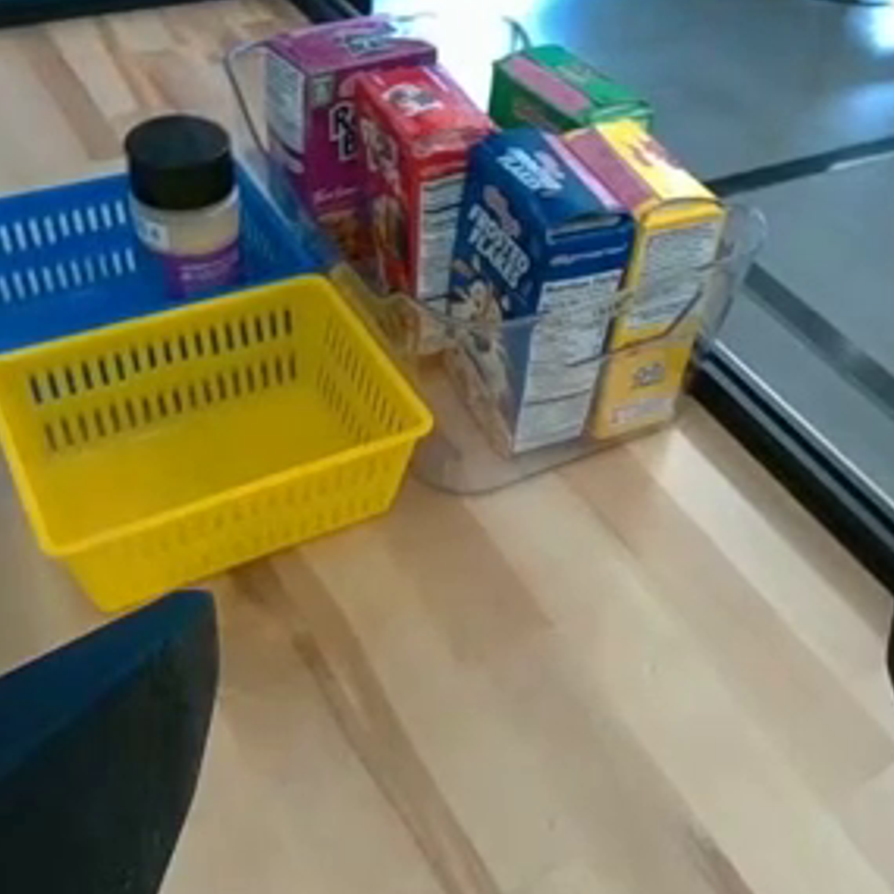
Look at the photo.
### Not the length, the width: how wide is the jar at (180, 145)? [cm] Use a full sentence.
The jar at (180, 145) is approximately 4.2 centimeters in width.

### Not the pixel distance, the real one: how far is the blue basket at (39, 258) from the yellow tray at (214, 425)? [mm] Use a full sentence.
The segment joining the blue basket at (39, 258) and the yellow tray at (214, 425) has a length of 131 millimeters.

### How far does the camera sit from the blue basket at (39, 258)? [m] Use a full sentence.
Seen from the camera, the blue basket at (39, 258) lies at a depth of 0.500 meters.

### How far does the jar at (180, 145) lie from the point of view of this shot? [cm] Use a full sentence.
The estimated depth of the jar at (180, 145) from the camera is 42.4 centimeters.

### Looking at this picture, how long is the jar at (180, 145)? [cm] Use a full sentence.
At full length, the jar at (180, 145) measures close to 7.5 centimeters.

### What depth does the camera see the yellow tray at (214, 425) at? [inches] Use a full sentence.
The yellow tray at (214, 425) has a depth from the camera of 18.4 inches.

